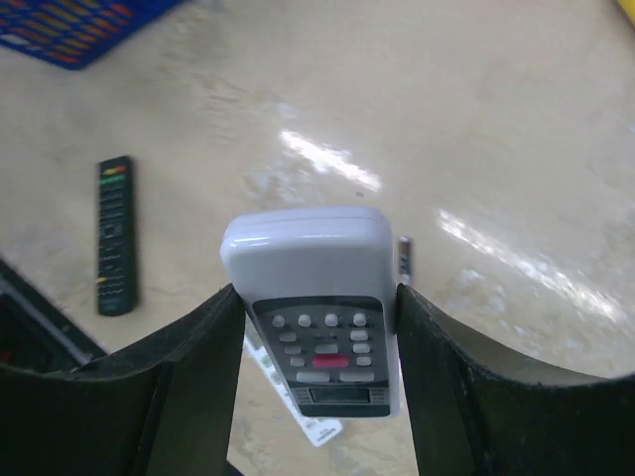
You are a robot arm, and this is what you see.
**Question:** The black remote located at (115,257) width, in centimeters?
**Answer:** 4.2 cm.

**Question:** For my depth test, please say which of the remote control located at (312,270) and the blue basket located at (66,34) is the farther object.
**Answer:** The blue basket.

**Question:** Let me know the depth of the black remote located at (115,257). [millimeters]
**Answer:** 435 mm.

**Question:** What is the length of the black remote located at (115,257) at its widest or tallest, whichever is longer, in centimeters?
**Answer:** 18.0 cm.

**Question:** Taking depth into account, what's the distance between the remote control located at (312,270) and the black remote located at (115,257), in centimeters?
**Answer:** 39.0 cm.

